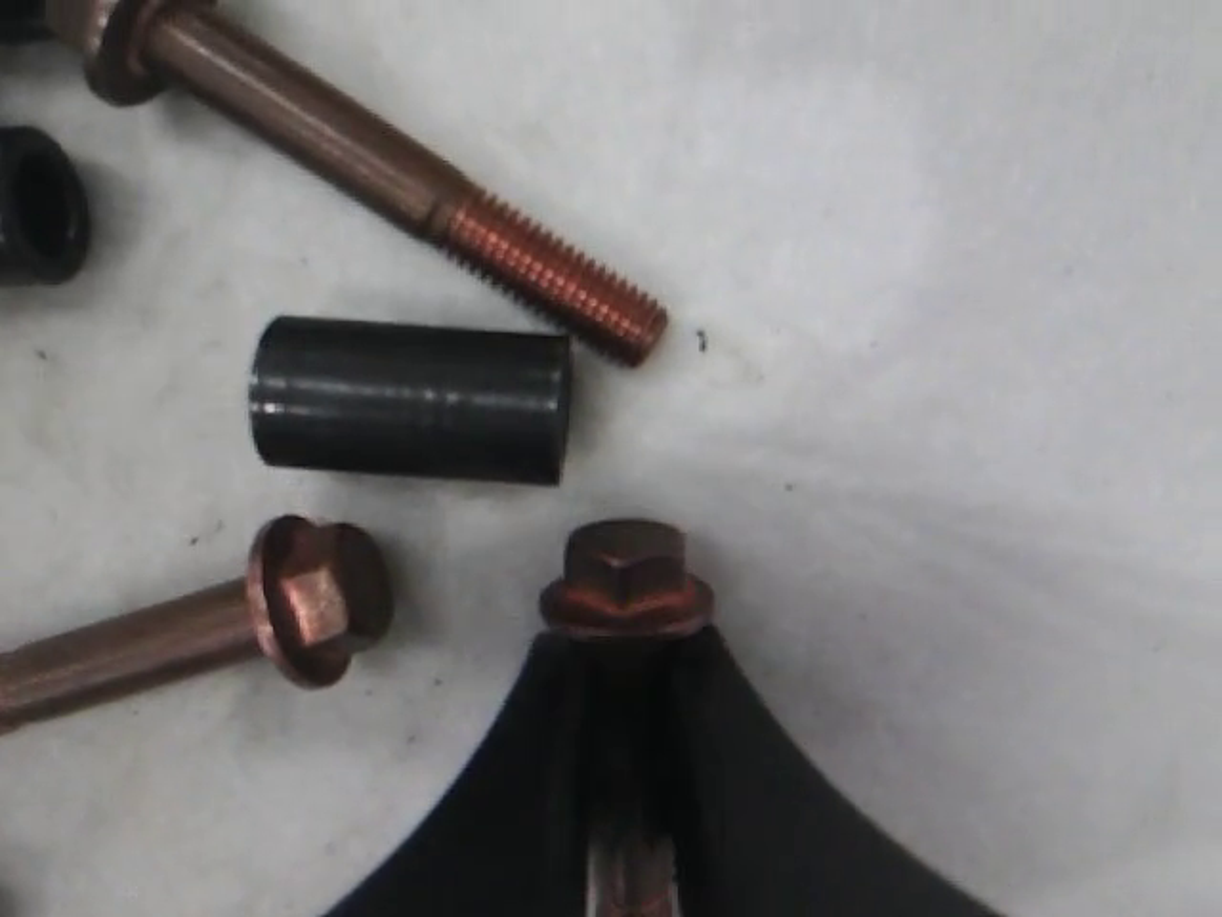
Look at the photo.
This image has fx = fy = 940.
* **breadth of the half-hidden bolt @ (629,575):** 1.6 cm.
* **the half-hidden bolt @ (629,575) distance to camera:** 10.1 cm.
